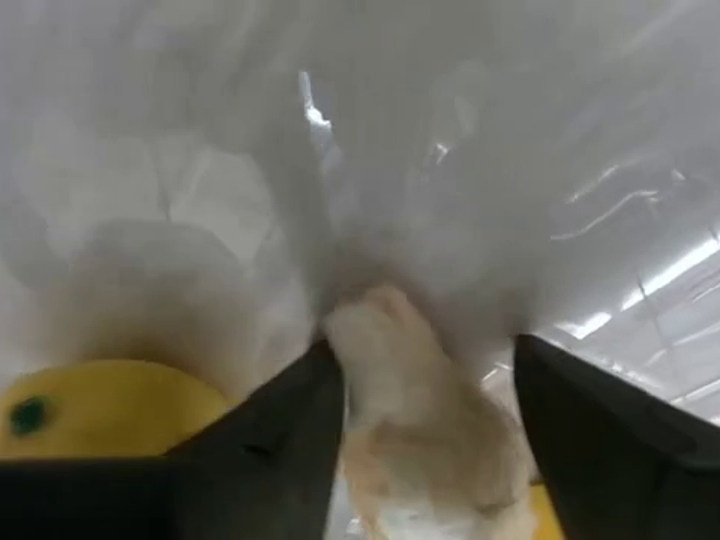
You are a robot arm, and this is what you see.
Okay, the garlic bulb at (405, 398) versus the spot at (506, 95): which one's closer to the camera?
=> the spot at (506, 95)
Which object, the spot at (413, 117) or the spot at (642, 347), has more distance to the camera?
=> the spot at (642, 347)
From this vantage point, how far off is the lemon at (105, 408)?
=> 0.085 m
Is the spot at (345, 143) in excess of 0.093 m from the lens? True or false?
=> false
